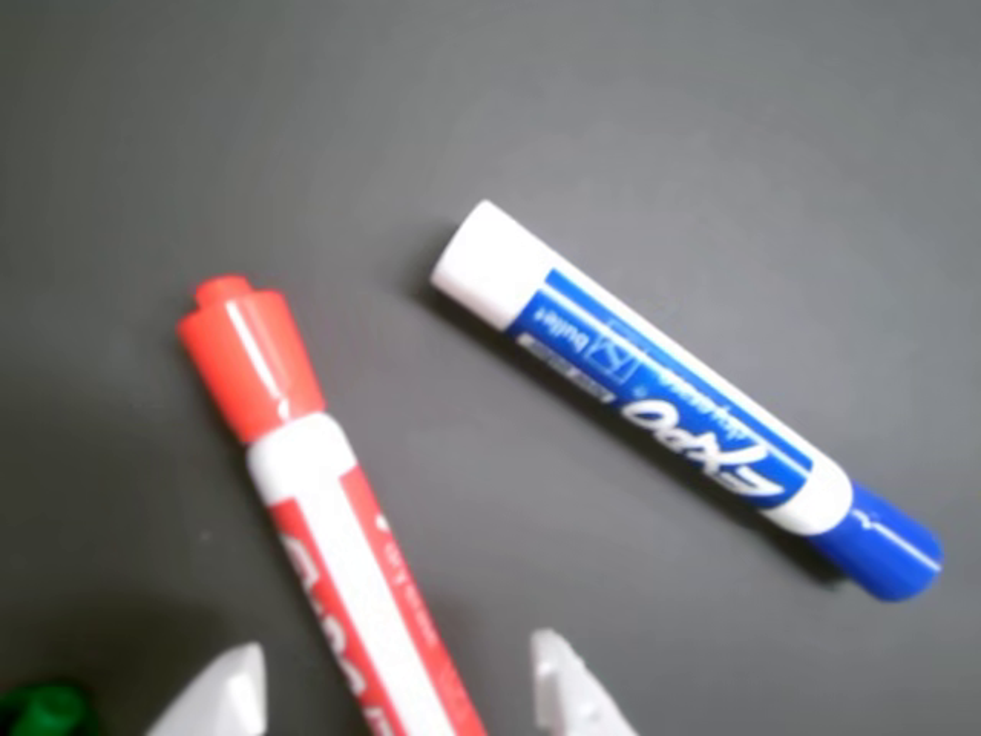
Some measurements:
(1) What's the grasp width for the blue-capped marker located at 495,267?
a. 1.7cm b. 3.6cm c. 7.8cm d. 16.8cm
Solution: a. 1.7cm
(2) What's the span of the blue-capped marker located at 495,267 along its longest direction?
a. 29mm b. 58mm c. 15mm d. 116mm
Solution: d. 116mm
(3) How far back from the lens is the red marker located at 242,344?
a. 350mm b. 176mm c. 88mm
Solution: c. 88mm
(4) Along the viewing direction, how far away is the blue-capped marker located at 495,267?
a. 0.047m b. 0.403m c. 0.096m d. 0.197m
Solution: c. 0.096m
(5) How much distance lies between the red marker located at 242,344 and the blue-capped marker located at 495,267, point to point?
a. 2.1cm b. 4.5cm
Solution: b. 4.5cm
